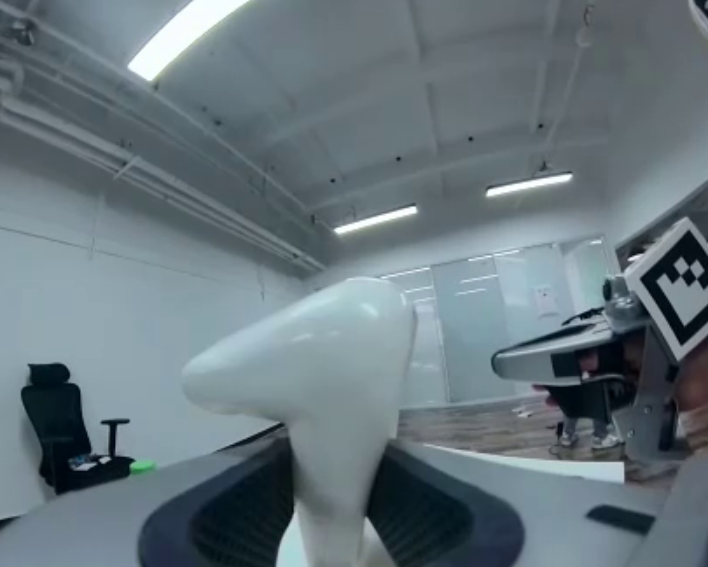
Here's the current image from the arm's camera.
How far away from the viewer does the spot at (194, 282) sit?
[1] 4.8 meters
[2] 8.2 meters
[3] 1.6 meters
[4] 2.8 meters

4

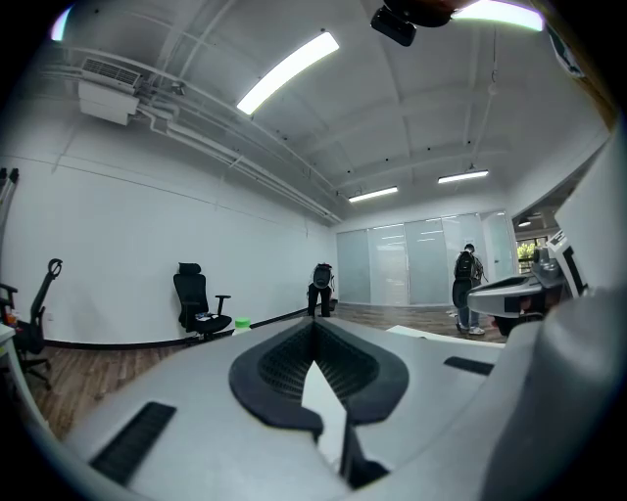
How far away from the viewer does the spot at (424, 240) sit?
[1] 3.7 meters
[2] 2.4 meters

1

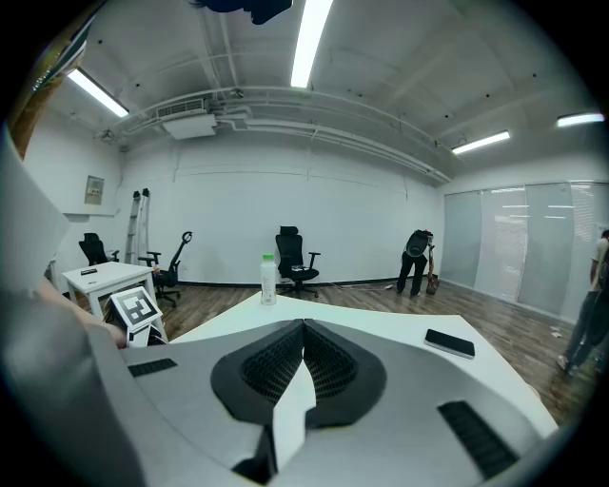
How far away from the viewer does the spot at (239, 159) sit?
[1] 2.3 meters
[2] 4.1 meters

1

